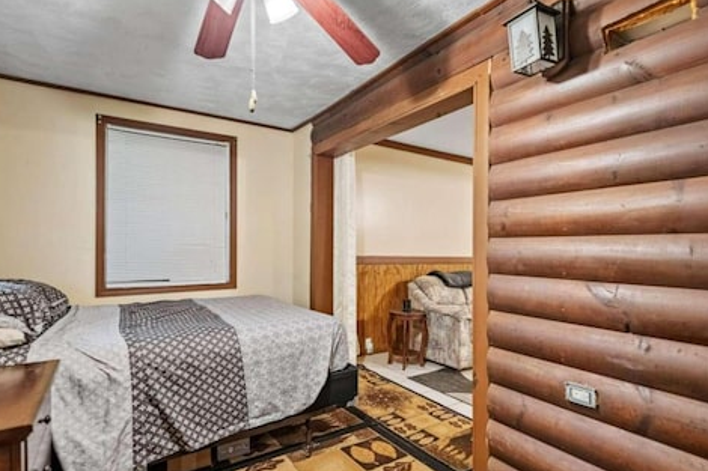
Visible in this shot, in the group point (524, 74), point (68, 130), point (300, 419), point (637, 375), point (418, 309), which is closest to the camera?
point (637, 375)

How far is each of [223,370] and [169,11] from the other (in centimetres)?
196

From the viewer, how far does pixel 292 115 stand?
12.4 ft

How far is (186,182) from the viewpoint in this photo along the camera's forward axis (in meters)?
3.76

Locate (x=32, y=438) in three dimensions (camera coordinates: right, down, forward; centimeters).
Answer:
(-99, 63, 126)

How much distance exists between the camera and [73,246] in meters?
3.30

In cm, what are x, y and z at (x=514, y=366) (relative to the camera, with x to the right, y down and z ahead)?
(78, 63, 180)

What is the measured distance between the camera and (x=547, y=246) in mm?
1680

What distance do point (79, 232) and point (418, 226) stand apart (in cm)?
355

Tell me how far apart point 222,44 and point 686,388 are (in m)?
2.40

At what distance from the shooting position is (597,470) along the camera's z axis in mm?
1467

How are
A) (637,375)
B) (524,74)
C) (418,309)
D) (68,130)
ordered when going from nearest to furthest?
1. (637,375)
2. (524,74)
3. (68,130)
4. (418,309)

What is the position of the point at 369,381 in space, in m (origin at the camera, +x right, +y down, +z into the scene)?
(0.17, 1.40, 3.65)

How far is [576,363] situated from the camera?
1540 millimetres

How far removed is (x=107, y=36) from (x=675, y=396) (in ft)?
11.0

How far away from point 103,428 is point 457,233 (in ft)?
15.0

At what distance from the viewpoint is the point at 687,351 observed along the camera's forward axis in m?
1.22

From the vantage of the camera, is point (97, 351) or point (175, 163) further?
point (175, 163)

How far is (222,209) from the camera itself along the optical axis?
12.9 feet

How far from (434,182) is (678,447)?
4.23 metres

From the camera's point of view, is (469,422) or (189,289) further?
(189,289)

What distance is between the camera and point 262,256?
4.13 meters

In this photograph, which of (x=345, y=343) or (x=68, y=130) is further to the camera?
(x=68, y=130)
